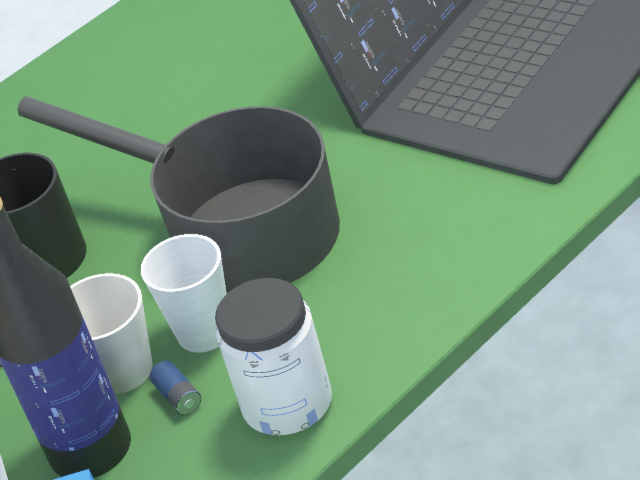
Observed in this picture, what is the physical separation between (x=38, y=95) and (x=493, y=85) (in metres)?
0.533

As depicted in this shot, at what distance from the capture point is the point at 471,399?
7.714 feet

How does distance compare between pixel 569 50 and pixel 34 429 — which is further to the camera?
pixel 569 50

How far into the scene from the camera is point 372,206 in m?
1.536

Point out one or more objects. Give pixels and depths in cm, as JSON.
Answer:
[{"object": "laptop", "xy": [480, 74], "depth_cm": 164.1}]

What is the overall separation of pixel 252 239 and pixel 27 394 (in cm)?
26.8

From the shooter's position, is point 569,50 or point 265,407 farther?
point 569,50

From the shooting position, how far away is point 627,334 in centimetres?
238.8

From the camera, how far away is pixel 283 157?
5.135 ft

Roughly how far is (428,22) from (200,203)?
331 mm

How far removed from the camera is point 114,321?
4.705ft

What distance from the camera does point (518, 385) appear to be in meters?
2.354

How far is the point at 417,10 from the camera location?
167.4 cm

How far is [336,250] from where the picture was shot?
4.917 ft

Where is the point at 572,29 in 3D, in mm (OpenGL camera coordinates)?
(272, 227, -1669)

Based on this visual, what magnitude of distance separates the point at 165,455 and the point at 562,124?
20.75 inches

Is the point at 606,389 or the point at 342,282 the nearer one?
the point at 342,282

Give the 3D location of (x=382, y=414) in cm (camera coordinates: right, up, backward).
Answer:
(5.4, -15.0, -133.6)
